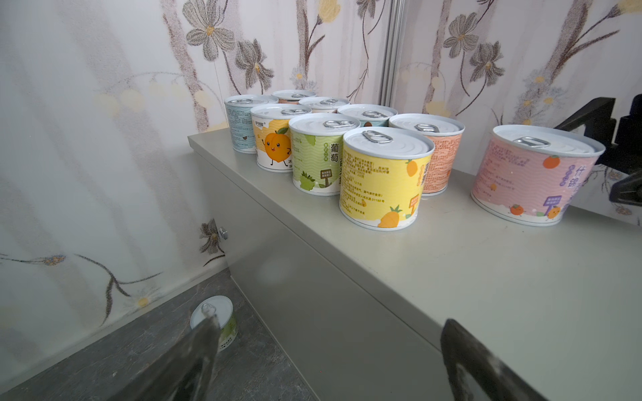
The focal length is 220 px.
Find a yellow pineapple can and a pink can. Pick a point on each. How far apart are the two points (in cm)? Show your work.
Yellow pineapple can: at (386, 155), depth ≈ 15.7 cm
Pink can: at (536, 167), depth ≈ 17.3 cm
Gap in the image plane ≈ 12.0 cm
Depth gap = 17.3 - 15.7 = 1.6 cm
Total distance = √(gap in the image plane² + depth gap²) = √(12.0² + 1.6²) = 12.1 cm
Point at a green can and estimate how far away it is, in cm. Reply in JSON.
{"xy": [317, 131], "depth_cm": 20.9}
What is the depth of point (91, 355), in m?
0.43
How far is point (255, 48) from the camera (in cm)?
51.5
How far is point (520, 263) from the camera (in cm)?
15.9
